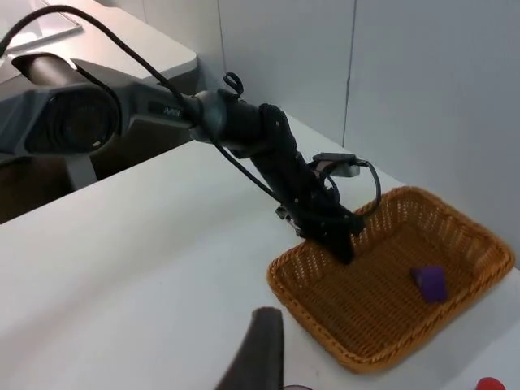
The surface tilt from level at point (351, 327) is 0°.
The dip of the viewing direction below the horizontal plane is 40°.
